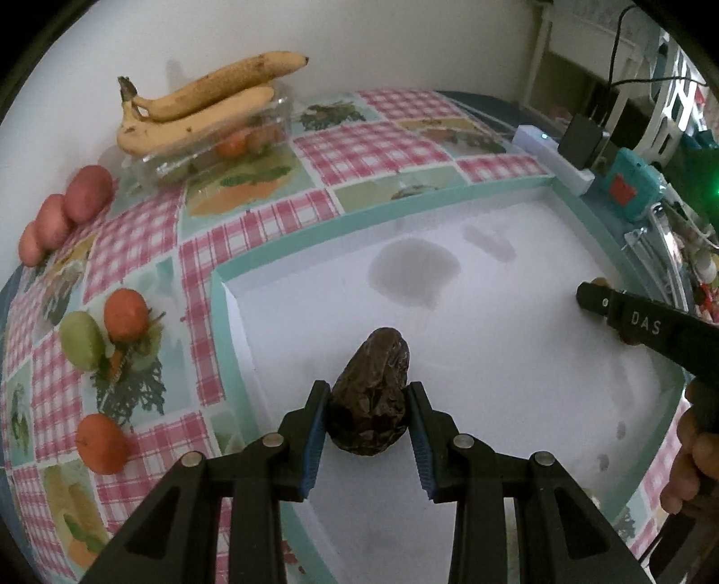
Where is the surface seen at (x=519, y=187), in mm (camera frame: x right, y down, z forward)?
(132, -109, 190)

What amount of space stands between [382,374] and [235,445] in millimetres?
91

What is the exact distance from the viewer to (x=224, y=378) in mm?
108

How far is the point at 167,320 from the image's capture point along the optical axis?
0.153 m

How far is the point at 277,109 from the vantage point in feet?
0.635

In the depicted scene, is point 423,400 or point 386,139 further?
point 386,139

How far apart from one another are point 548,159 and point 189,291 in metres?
0.397

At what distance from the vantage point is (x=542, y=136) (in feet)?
0.810

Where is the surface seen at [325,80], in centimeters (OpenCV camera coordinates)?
(-5.8, -35.0, 29.6)

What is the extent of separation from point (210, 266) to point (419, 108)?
0.342 meters

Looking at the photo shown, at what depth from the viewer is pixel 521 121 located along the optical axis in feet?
1.095

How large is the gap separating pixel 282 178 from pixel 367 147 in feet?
0.291

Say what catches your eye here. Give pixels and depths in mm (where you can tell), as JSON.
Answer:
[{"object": "white tray", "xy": [494, 314], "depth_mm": 157}, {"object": "clear plastic box", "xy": [215, 148]}]

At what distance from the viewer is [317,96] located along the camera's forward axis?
0.314 meters

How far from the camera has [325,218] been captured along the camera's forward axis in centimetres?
18.5

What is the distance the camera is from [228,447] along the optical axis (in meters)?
0.122

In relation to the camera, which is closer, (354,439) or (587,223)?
(354,439)

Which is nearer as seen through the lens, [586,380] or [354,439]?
[354,439]
